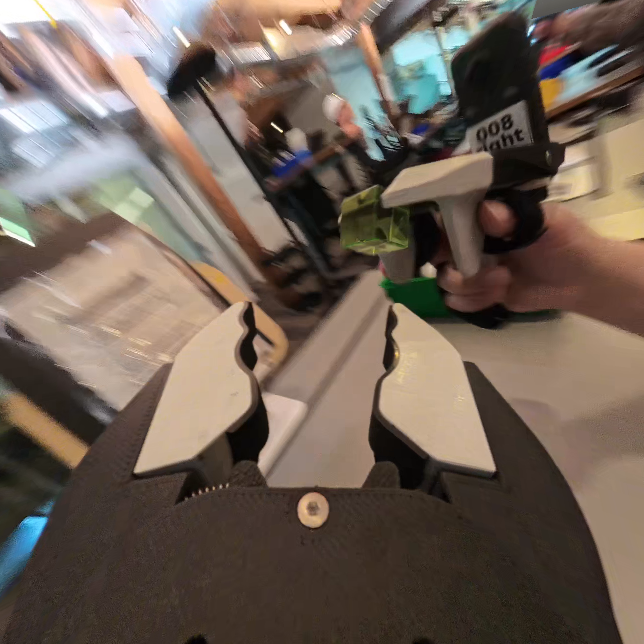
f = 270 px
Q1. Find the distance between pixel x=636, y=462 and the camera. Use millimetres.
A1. 244

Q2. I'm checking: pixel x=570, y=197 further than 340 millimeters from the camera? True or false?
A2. true

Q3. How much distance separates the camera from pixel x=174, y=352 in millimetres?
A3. 432

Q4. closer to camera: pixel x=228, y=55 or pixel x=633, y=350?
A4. pixel x=633, y=350

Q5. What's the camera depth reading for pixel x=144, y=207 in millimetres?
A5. 3893

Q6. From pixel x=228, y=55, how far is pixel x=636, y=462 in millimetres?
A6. 4986

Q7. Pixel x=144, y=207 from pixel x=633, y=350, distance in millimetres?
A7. 4913

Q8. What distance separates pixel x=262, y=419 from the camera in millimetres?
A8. 78

